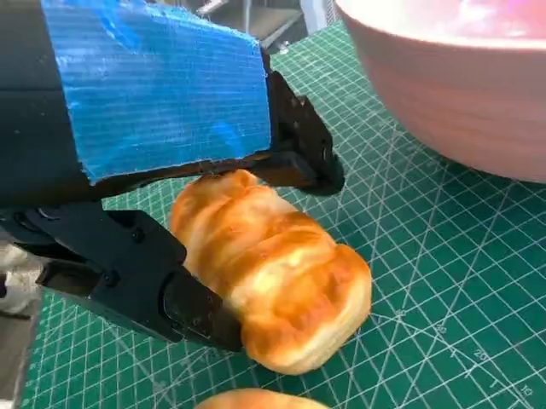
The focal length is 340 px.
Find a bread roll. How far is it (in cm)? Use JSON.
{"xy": [296, 287], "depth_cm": 12.7}
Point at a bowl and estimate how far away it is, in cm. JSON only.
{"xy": [455, 67], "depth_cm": 9.4}
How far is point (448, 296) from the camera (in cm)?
13.8
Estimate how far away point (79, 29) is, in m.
0.051
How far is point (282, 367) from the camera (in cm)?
12.2
